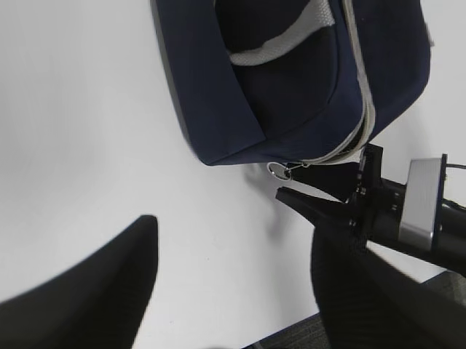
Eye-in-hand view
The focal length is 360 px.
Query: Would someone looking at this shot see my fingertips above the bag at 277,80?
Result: No.
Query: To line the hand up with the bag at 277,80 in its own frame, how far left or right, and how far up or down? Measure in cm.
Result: Go 2.8 cm right and 3.6 cm up.
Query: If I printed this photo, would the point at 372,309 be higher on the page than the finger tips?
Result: No.
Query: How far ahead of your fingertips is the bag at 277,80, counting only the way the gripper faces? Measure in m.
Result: 0.157 m forward.
